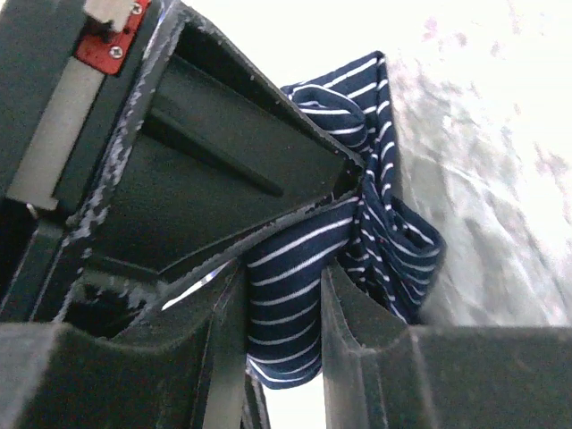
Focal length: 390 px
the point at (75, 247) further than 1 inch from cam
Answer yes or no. Yes.
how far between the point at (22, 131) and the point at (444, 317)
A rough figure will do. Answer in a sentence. They're about 5 inches apart.
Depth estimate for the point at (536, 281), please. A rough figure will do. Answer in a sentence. The depth is 4 inches.
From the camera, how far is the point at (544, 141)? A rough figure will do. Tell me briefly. Estimated at 3 inches.
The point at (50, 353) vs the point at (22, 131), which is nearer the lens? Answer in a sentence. Pretty sure it's the point at (50, 353).
